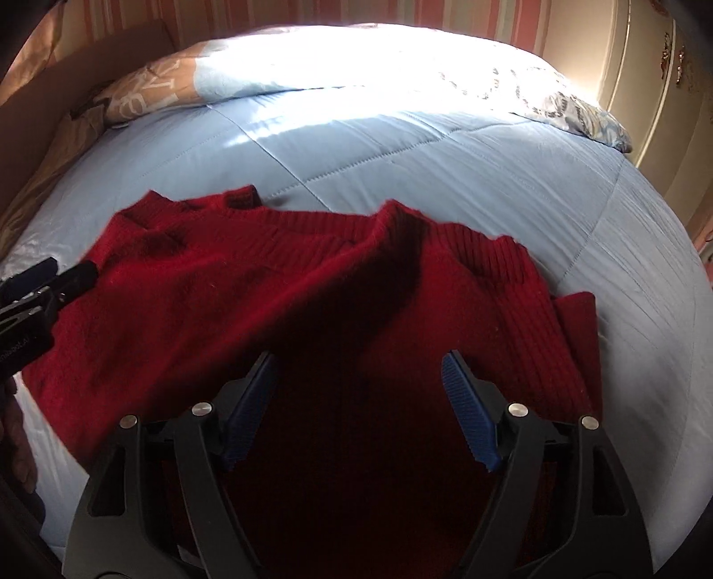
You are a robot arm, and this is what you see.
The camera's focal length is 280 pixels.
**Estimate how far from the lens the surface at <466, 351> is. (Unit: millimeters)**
128 mm.

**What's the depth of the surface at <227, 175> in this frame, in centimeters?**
29.3 cm.

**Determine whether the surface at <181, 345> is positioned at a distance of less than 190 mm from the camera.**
Yes.

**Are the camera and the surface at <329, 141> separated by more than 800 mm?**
No.

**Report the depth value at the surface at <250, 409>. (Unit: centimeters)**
8.1 cm.

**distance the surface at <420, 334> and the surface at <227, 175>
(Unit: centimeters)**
29.4 cm.

